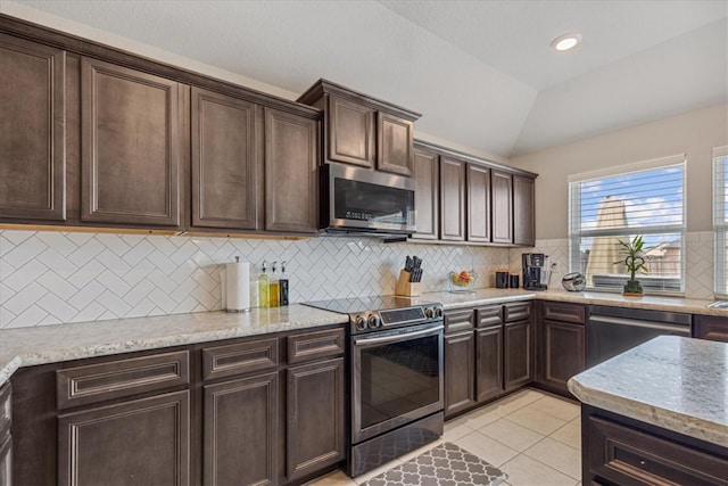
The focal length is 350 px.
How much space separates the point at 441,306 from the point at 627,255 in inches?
89.8

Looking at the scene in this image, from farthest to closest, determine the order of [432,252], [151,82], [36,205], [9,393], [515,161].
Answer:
[515,161] > [432,252] > [151,82] > [36,205] > [9,393]

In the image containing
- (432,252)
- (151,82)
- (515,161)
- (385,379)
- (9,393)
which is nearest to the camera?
(9,393)

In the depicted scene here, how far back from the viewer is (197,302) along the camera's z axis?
90.2 inches

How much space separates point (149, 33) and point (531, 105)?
11.6 ft

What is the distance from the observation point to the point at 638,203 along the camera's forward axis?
136 inches

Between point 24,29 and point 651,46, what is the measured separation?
13.5ft

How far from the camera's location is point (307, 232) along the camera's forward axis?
7.97ft

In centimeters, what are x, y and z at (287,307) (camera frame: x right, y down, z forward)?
(-55, 47, 249)

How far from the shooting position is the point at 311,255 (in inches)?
111

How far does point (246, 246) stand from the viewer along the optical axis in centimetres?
252

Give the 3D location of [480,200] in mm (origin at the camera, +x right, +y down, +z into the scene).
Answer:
(1241, -448, 3680)

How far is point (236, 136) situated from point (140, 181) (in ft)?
1.97

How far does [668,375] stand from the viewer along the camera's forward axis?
1.08 metres

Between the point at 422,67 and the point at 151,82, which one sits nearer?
the point at 151,82

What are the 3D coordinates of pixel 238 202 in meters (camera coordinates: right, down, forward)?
(-0.78, -0.25, 2.14)

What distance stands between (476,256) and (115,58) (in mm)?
3699

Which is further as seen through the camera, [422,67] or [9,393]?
[422,67]

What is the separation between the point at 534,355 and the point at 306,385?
8.24ft

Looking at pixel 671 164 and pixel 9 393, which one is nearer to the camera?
pixel 9 393

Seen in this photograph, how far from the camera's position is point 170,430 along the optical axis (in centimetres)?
161

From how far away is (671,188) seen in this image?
10.6 ft

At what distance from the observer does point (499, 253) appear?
441cm
